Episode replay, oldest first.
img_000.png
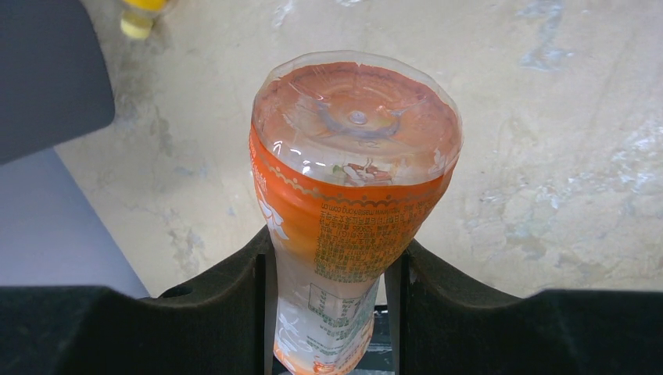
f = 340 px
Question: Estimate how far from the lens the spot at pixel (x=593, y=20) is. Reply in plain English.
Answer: Maybe 25.0 cm.

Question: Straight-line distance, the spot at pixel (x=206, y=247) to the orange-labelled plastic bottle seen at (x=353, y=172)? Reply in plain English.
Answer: Looks like 52.4 cm.

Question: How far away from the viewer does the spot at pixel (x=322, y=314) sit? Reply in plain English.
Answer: The depth is 13.0 cm.

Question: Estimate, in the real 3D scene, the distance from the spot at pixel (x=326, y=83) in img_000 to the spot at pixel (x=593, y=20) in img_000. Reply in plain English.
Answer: Close to 25.8 cm.

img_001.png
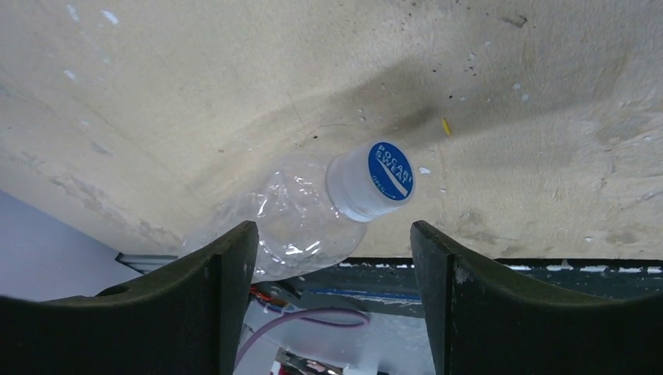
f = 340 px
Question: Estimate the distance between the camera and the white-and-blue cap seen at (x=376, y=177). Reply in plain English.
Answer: 12.6 cm, roughly.

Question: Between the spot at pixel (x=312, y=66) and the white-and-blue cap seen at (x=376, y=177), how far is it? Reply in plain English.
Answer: About 5.6 cm apart.

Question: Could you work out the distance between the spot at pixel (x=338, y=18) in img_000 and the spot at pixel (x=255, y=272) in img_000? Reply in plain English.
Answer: Estimated: 29.7 cm.

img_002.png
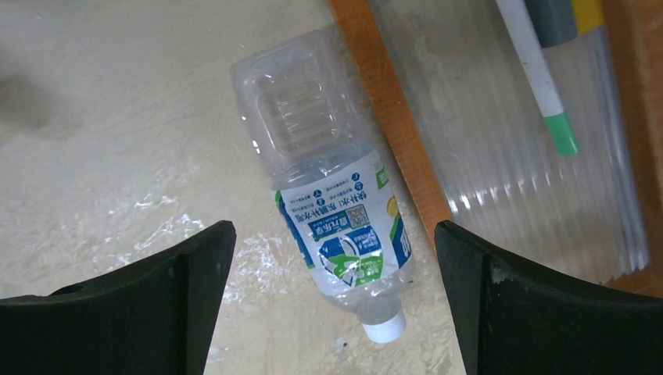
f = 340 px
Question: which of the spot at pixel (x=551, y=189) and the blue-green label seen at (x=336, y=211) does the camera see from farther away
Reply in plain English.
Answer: I think the spot at pixel (x=551, y=189).

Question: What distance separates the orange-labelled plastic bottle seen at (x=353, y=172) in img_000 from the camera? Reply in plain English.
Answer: The orange-labelled plastic bottle seen at (x=353, y=172) in img_000 sits about 8.8 cm away.

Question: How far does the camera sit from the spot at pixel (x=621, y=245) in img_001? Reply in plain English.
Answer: 17.7 cm or so.

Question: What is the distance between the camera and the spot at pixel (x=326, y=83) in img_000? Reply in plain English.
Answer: It's roughly 11.0 cm from the lens.

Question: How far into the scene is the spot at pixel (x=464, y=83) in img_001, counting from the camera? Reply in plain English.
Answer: About 12.7 cm from the camera.

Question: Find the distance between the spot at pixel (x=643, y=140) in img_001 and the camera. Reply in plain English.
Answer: I'd say 12.4 cm.

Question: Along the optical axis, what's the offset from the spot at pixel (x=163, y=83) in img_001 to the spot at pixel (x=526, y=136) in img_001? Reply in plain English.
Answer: Estimated -4.0 cm.

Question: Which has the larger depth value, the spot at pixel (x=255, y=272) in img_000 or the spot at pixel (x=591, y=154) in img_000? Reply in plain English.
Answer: Probably the spot at pixel (x=591, y=154) in img_000.

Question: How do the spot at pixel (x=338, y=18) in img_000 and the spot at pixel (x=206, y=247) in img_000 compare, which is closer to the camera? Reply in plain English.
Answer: Going with the spot at pixel (x=338, y=18) in img_000.

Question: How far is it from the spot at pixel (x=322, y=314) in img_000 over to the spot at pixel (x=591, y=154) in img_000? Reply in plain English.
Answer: Around 28.6 cm, point to point.

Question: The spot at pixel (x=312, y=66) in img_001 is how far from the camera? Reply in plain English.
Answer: 14.2 cm or so.

